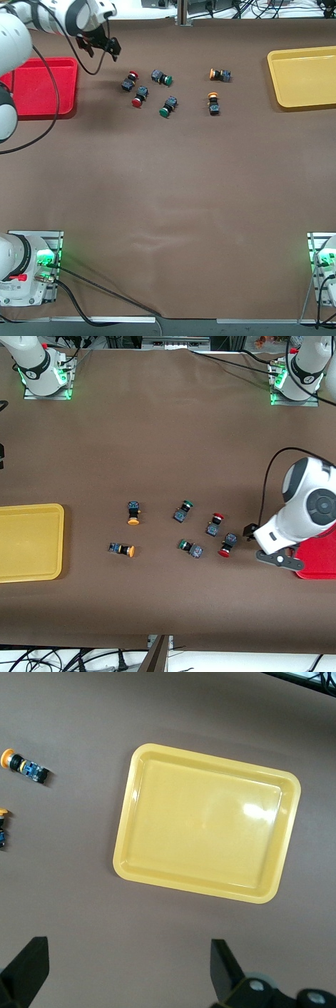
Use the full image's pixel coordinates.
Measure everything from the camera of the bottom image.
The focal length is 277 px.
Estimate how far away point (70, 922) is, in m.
0.573
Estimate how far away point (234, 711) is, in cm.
53.9
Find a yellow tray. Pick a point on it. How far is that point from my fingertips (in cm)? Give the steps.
Where the fingertips would meet: at (132, 945), depth ≈ 16.4 cm
Yellow tray: at (126, 841), depth ≈ 53.9 cm
Ahead = object depth − fingertip depth = 53.9 − 16.4 = 37.5 cm
Right of the fingertips ≈ -3.6 cm
Down from the fingertips ≈ -6.7 cm
Distance = √(ahead² + right² + down²) = √(37.5² + (-3.6)² + (-6.7)²) = 38.3 cm
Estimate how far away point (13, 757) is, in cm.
51.4
